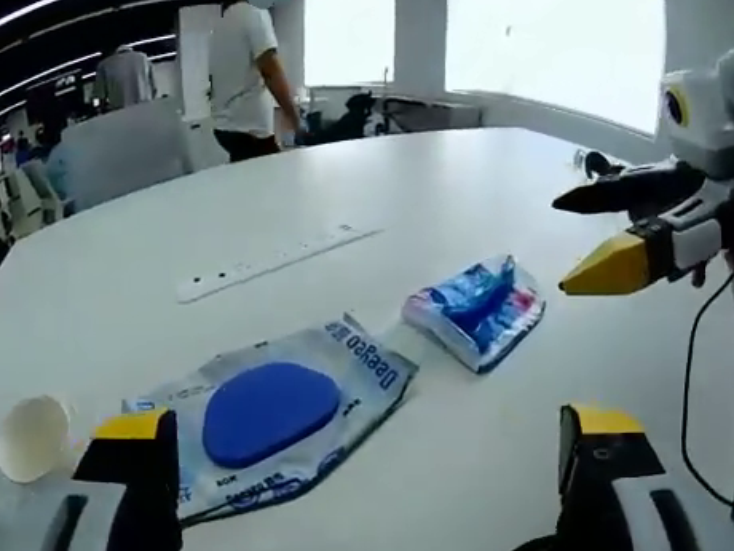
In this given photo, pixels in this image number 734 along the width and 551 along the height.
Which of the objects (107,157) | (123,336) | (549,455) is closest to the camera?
(549,455)

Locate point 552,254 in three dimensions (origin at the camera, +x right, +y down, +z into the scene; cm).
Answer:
(27.5, -3.0, 44.7)

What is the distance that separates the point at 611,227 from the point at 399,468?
2.059 ft

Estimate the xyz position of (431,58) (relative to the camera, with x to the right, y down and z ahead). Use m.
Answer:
(0.563, -1.837, 2.410)

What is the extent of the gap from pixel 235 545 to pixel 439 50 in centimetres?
305.1

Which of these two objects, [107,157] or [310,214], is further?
[107,157]

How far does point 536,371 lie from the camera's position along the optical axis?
0.27 m

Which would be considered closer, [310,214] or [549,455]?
[549,455]

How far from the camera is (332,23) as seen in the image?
10.330 ft

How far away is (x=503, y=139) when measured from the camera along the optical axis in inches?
49.22

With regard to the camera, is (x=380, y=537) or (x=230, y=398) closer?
(x=380, y=537)

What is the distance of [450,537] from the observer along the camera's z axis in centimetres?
15.7

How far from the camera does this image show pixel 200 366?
273 millimetres

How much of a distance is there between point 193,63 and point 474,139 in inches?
199.58

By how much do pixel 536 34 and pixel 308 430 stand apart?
103.00 inches

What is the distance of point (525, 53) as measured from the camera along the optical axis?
1825 mm

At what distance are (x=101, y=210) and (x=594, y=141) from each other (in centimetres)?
247.3

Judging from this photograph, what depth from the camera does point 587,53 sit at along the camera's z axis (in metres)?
1.48

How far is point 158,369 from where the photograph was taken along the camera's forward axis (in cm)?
26.4

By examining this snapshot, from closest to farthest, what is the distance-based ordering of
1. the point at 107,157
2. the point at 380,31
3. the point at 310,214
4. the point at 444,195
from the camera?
1. the point at 310,214
2. the point at 444,195
3. the point at 107,157
4. the point at 380,31

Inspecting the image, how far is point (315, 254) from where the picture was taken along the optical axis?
17.39 inches

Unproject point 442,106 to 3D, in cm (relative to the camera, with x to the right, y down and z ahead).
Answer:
(55.6, -121.9, 218.9)

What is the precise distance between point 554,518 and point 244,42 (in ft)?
5.22
